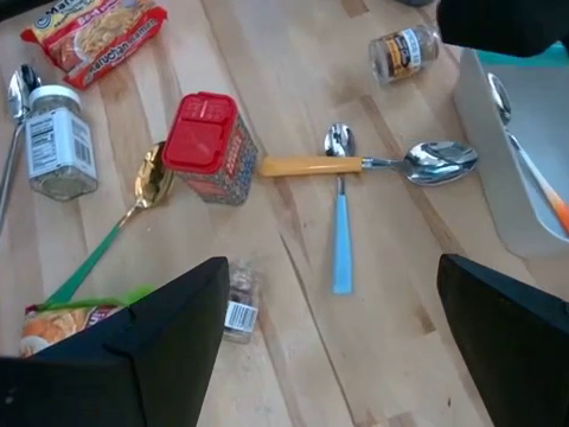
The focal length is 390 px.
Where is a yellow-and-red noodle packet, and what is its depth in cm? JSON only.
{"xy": [88, 33], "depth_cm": 40.8}
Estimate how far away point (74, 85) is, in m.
0.410
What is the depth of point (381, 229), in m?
0.335
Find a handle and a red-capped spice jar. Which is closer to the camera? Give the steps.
Handle: at (286, 166), depth: about 35.4 cm
Red-capped spice jar: at (209, 154), depth: about 28.6 cm
Compare the depths: 28.6 < 35.4
Closer: red-capped spice jar
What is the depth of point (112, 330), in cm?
6.6
